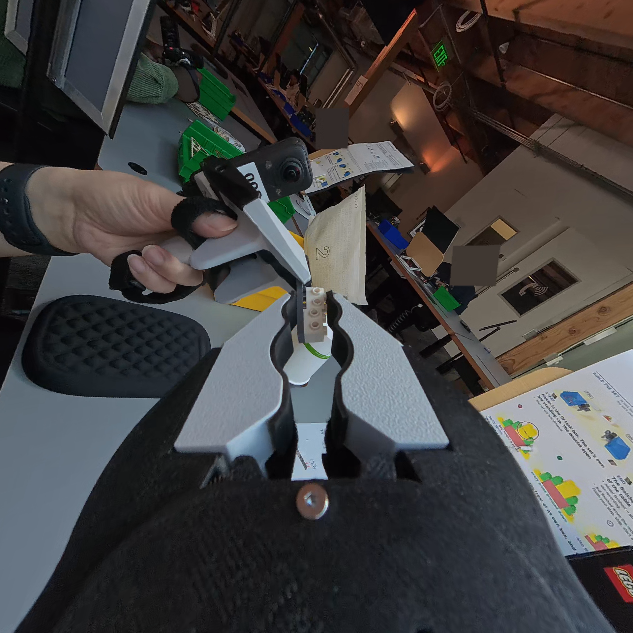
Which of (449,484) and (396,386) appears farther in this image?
(396,386)

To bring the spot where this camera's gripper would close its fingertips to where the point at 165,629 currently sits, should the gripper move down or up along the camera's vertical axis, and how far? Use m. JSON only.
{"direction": "down", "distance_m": 0.057}

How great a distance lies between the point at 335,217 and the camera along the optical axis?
0.611m

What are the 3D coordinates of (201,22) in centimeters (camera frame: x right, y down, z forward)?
(-137.3, -351.1, 317.2)

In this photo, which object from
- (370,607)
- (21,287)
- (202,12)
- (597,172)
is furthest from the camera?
(597,172)

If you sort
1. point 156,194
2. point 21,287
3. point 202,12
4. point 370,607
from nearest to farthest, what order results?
point 370,607, point 156,194, point 21,287, point 202,12

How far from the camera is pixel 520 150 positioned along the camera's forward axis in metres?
4.419

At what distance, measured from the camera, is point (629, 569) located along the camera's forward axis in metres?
0.270

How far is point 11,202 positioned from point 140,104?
864 mm

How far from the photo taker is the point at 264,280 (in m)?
0.184

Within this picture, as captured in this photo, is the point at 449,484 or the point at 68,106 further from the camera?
the point at 68,106

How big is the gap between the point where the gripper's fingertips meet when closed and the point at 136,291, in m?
0.137

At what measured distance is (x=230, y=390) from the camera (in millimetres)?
78

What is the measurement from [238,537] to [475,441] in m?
0.056

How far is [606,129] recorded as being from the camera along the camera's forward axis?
3.258m

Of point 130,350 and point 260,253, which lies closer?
point 260,253

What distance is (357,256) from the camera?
0.565 meters

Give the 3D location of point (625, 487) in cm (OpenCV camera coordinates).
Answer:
(44.5, 24.7, 38.2)

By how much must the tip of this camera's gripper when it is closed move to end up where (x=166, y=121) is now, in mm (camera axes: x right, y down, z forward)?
(-464, -593, 671)

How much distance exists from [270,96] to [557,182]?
462.3 cm

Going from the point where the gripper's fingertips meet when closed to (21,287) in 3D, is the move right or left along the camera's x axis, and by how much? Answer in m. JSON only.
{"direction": "left", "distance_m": 1.041}

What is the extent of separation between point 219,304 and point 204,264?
343 millimetres

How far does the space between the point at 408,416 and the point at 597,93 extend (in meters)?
5.537

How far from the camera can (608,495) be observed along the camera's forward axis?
1.270 feet

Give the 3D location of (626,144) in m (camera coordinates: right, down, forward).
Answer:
(4.046, -2.237, 3.461)

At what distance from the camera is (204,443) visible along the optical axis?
6.4 centimetres

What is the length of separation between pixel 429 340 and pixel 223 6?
17.067 feet
